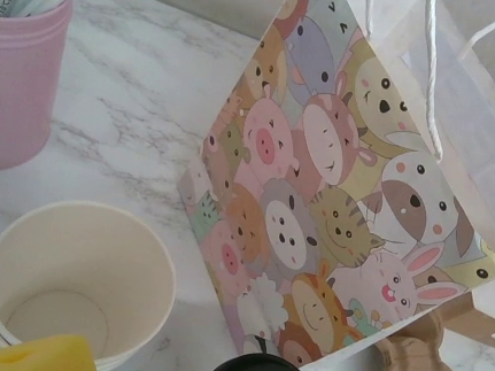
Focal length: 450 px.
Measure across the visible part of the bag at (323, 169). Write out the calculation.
Actual size: about 28.3 cm
Endpoints: (198, 243), (487, 74)
Size in the image = sqrt((487 - 198)^2 + (243 - 74)^2) = 335 px
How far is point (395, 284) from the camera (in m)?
0.253
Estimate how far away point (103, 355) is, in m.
0.304
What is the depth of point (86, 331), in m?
0.309
